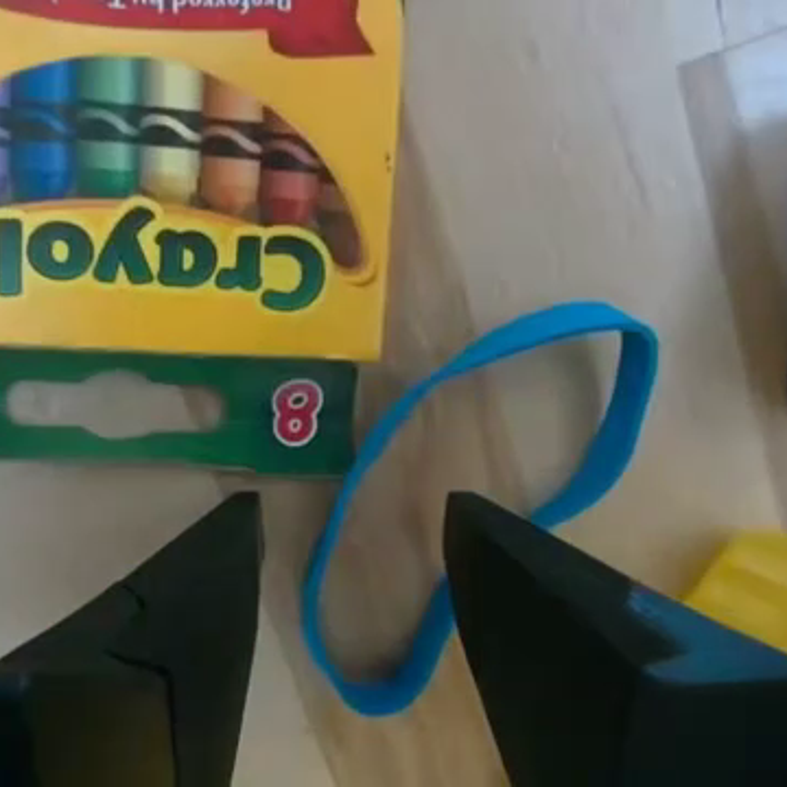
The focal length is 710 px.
Measured at the fingertips, my distance to the crayon box at (108, 160) is 6cm.
